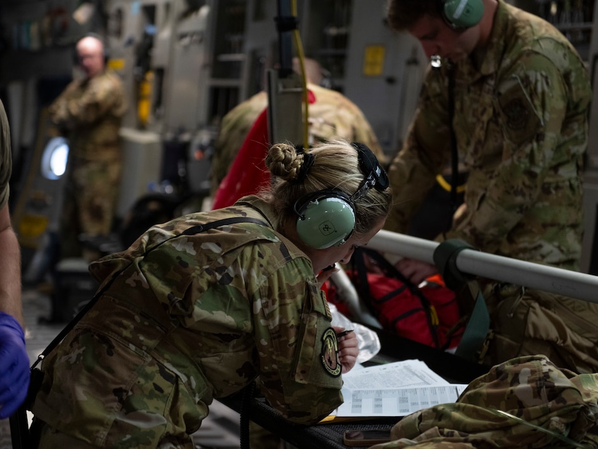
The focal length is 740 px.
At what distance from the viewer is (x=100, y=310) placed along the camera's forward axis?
56.1 inches

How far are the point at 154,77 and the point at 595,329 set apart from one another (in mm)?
5562

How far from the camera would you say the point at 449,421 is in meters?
1.30

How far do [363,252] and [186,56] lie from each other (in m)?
4.40

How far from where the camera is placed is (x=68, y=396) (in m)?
1.36

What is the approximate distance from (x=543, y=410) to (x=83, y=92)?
5.76 m

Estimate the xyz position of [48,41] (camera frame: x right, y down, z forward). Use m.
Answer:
(-2.39, -1.74, 7.03)

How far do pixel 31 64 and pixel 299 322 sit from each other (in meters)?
6.66

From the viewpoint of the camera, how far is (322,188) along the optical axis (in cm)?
150

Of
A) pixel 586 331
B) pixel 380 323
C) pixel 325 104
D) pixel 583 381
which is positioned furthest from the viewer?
pixel 325 104

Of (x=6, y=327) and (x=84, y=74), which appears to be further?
(x=84, y=74)

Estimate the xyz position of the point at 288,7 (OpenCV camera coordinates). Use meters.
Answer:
(-0.03, -0.66, 2.27)

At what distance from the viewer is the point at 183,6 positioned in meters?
6.50

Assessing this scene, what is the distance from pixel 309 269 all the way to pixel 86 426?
499 mm

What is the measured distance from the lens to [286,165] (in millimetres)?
1498

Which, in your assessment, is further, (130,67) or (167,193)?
(130,67)

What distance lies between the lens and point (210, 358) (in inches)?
55.1

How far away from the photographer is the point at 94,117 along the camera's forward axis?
6.28 meters

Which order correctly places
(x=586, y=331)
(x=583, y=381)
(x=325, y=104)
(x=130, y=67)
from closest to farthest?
(x=583, y=381) → (x=586, y=331) → (x=325, y=104) → (x=130, y=67)

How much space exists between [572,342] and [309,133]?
1.38 metres

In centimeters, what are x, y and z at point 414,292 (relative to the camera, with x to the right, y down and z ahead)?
(35, 21, 226)

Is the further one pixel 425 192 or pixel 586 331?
pixel 425 192

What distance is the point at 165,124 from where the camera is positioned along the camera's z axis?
657 centimetres
